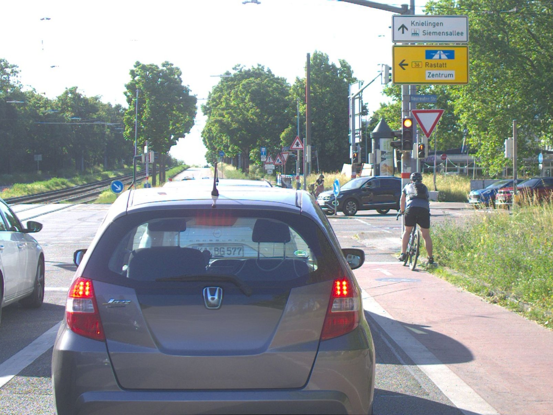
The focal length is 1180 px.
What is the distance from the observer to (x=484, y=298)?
53.0ft

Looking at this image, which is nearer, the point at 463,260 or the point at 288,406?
the point at 288,406

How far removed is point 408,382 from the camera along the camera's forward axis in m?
9.32

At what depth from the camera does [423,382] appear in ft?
31.0

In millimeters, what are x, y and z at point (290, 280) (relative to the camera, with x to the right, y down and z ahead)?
(89, 445, 7268)

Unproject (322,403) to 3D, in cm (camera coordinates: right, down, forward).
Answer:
(22, 94, 577)

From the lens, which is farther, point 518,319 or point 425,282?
point 425,282

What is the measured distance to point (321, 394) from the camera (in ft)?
18.8

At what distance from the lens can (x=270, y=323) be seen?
5.75 m

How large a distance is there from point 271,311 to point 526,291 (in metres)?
9.99

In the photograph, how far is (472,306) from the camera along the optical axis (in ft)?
49.7

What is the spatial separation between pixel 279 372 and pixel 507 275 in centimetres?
1116

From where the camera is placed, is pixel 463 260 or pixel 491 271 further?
pixel 463 260

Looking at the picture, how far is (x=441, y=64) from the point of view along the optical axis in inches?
1180

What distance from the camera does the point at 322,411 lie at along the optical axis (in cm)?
578

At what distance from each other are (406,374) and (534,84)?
67.5 meters

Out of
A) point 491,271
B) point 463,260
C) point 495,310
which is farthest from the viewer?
point 463,260

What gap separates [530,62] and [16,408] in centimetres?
6932

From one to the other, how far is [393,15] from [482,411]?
73.4 feet

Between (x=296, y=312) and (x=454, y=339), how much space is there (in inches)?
233

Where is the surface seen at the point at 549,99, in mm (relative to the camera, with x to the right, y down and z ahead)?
(17048, -6669, 74023)

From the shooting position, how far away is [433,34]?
29.9 m

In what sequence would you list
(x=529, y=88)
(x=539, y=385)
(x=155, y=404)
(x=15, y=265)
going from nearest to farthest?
1. (x=155, y=404)
2. (x=539, y=385)
3. (x=15, y=265)
4. (x=529, y=88)
